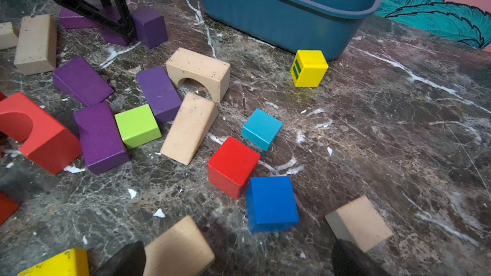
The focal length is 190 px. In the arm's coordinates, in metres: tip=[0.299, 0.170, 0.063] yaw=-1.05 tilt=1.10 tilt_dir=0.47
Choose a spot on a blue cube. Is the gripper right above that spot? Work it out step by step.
Blue cube: pixel (273, 215)
Where the gripper would land: (229, 265)
Gap right in the picture ≈ 0.026 m
Gap up in the picture ≈ 0.025 m
Picture right, in the arm's axes = (cos(yaw), sin(yaw)) = (cos(-1.05), sin(-1.05)) = (0.498, -0.867)
Picture up, in the arm's axes = (-sin(yaw), cos(yaw)) = (0.867, 0.498)
Move = gap right × picture right + gap up × picture up = 0.026 × (0.498, -0.867) + 0.025 × (0.867, 0.498) = (0.035, -0.010) m
Goal = tip + move = (0.299, 0.170) + (0.035, -0.010) = (0.334, 0.160) m
Distance to move = √(0.035² + (-0.010)²) = 0.036 m
Lined up (within 0.02 m)? 0.036 ≥ 0.02, so no
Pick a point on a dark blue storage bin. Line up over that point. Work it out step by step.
Dark blue storage bin: pixel (296, 23)
Where the gripper would land: (229, 265)
Gap right in the picture ≈ 0.068 m
Gap up in the picture ≈ 0.226 m
Picture right, in the arm's axes = (cos(yaw), sin(yaw)) = (cos(-1.05), sin(-1.05)) = (0.498, -0.867)
Picture up, in the arm's axes = (-sin(yaw), cos(yaw)) = (0.867, 0.498)
Move = gap right × picture right + gap up × picture up = 0.068 × (0.498, -0.867) + 0.226 × (0.867, 0.498) = (0.230, 0.054) m
Goal = tip + move = (0.299, 0.170) + (0.230, 0.054) = (0.529, 0.224) m
Distance to move = √(0.230² + 0.054²) = 0.236 m
Lined up before moving (within 0.02 m)? 0.236 ≥ 0.02, so no
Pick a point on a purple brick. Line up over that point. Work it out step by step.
Purple brick: pixel (75, 78)
Where the gripper would land: (229, 265)
Gap right in the picture ≈ -0.155 m
Gap up in the picture ≈ 0.140 m
Picture right, in the arm's axes = (cos(yaw), sin(yaw)) = (cos(-1.05), sin(-1.05)) = (0.498, -0.867)
Picture up, in the arm's axes = (-sin(yaw), cos(yaw)) = (0.867, 0.498)
Move = gap right × picture right + gap up × picture up = -0.155 × (0.498, -0.867) + 0.140 × (0.867, 0.498) = (0.044, 0.204) m
Goal = tip + move = (0.299, 0.170) + (0.044, 0.204) = (0.343, 0.374) m
Distance to move = √(0.044² + 0.204²) = 0.209 m
Lined up before moving (within 0.02 m)? 0.209 ≥ 0.02, so no
